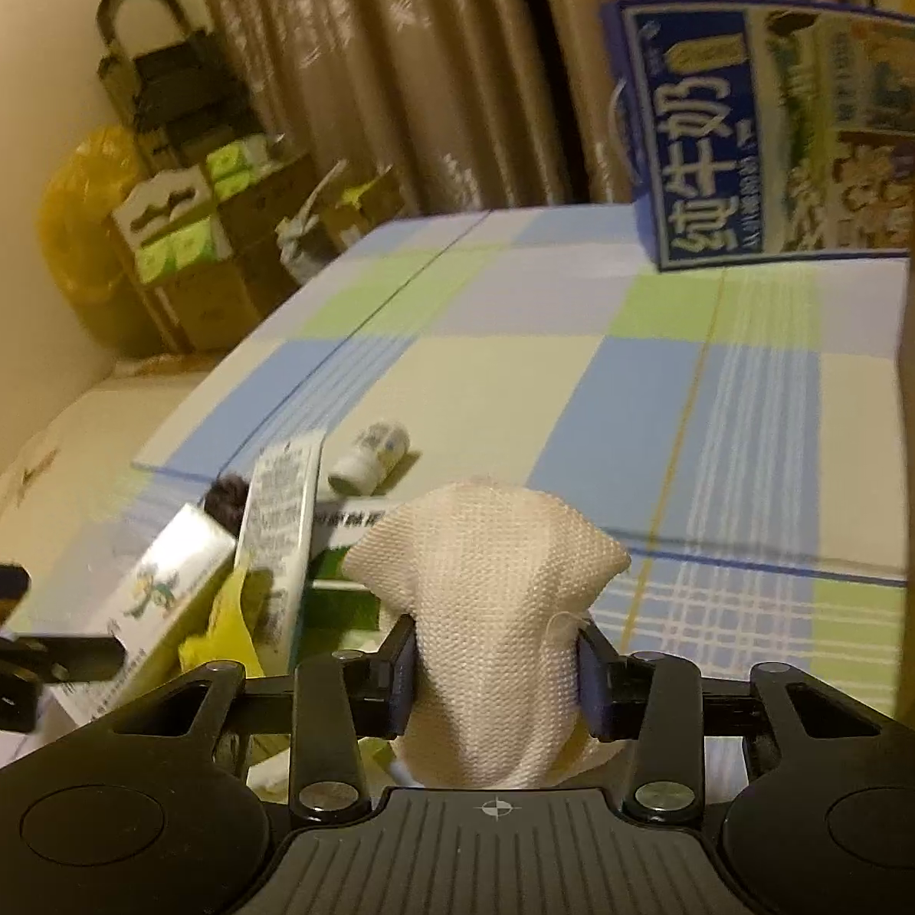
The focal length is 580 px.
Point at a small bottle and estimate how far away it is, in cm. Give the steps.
Location: (380, 445)
Edges: (352, 443), (388, 474)
Apparent span = sqrt((388 - 352)^2 + (474 - 443)^2) = 48 px
Actual span: about 2.6 cm
Distance = focal length * actual span / apparent span = 580 * 2.6 / 48 = 31.4 cm
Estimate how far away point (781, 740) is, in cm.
6.4
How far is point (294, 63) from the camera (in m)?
1.348
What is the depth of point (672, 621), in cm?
21.9
